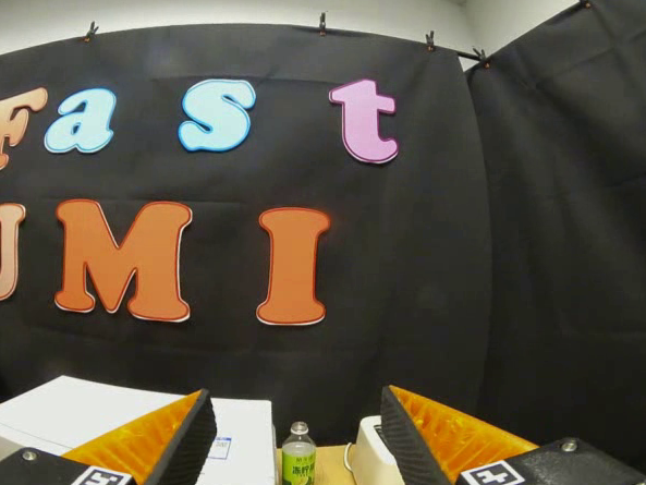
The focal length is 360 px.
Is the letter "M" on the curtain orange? Yes, it is orange.
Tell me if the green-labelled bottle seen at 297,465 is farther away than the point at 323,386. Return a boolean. False
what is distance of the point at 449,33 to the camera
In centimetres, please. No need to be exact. 157 centimeters
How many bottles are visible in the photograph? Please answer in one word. One
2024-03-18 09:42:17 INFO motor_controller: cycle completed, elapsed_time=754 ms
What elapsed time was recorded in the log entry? The recorded elapsed time was 754 ms.
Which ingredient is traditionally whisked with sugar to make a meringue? Egg whites.
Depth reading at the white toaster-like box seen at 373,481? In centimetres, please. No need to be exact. 45 centimeters
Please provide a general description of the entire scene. The photograph shows a black curtain decorated with large, colourful cut-out letters. Below it are a large white box, a bottle and a white rounded object on a wooden surface. Two orange and black gripper fingers extend into view from the lower edge.
